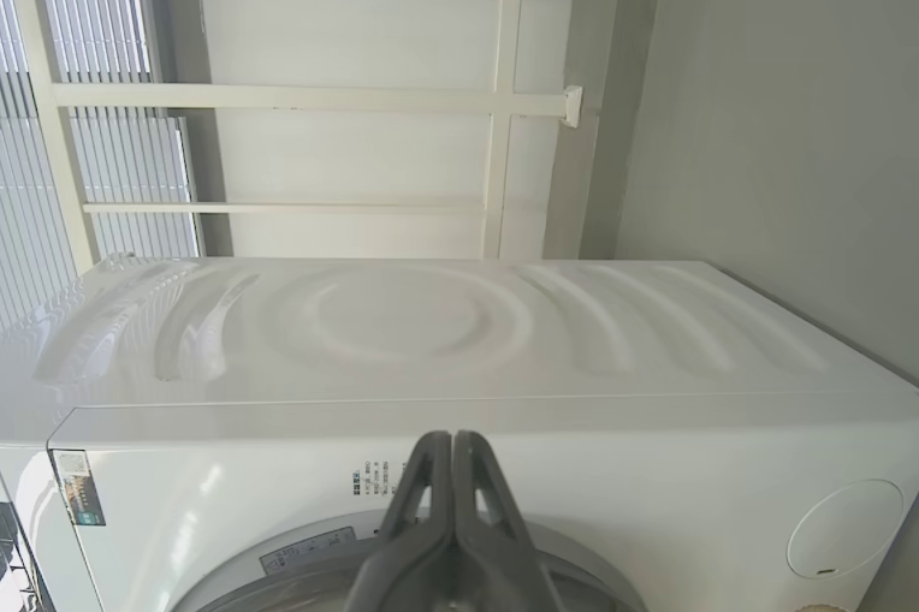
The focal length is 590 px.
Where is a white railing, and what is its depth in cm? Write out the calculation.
Position in the image: (205, 96)
Edge pixels: (34, 96), (514, 79)
Span in pixels = sqrt((514 - 34)**2 + (96 - 79)**2) = 480 px
Actual span ~ 78.8 cm
Depth = focal length * actual span / span in pixels = 590 * 78.8 / 480 = 96.9 cm
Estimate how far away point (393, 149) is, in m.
1.122
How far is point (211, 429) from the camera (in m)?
0.399
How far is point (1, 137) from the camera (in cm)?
104.8
